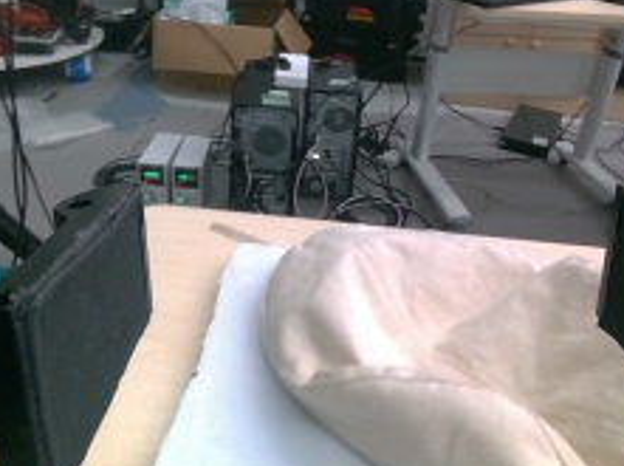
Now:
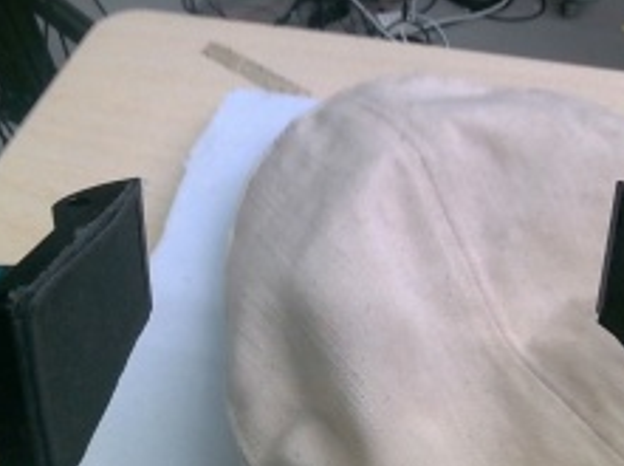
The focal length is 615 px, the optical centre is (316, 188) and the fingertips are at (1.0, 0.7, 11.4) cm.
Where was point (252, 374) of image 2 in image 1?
[294, 353]
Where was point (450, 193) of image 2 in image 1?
[383, 271]
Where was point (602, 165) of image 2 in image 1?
[458, 257]
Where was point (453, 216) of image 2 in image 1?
[386, 283]
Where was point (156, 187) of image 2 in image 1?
[197, 303]
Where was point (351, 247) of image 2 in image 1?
[339, 290]
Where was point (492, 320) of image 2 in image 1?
[412, 336]
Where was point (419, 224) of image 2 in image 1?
[369, 286]
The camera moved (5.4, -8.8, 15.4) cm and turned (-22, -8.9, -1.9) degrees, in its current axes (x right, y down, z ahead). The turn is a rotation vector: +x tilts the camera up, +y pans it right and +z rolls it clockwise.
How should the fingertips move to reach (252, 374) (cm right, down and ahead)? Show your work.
Match in image 1: (294, 353)
Lens distortion: small
Corrected for the turn = (294, 353) rotated by (22, 8.9, 1.9) degrees = (389, 113)
Parallax in y = 113 - 374 = -261 px
Pixels from centre = 113 - 188 = -75 px
Depth = (focal length × move down - pixels from centre × move ahead) / parallax = (615 × (-8.8) - (-75) × 15.4) / (-261) = (-5412 - (-1155)) / (-261) = -4257 / (-261) = 16.3 cm
Right of the camera = (x - centre x) × depth / focal length = (252 - 316) × 16.3 / 615 = -1.7 cm
Down from the camera = (y - centre y) × depth / focal length = (374 - 188) × 16.3 / 615 = 4.9 cm
From the fingertips = (right, down, depth) - fingertips = (-1.7, 4.9, 16.3) - (1.0, 0.7, 11.4) = (-2.7, 4.2, 4.9) cm
If I closed now, would that point be between the fingertips? no
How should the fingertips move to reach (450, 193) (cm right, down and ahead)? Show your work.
Match in image 1: (383, 271)
Lens distortion: small
Corrected for the turn = (383, 271) rotated by (22, 8.9, 1.9) degrees = (487, 34)
Parallax in y = 34 - 193 = -159 px
Pixels from centre = 34 - 188 = -154 px
Depth = (focal length × move down - pixels from centre × move ahead) / parallax = (615 × (-8.8) - (-154) × 15.4) / (-159) = (-5412 - (-2371.6)) / (-159) = -3040.4 / (-159) = 19.1 cm
Right of the camera = (x - centre x) × depth / focal length = (450 - 316) × 19.1 / 615 = 4.2 cm
Down from the camera = (y - centre y) × depth / focal length = (193 - 188) × 19.1 / 615 = 0.2 cm
From the fingertips = (right, down, depth) - fingertips = (4.2, 0.2, 19.1) - (1.0, 0.7, 11.4) = (3.2, -0.5, 7.7) cm
If I closed now, would that point be between the fingertips? no
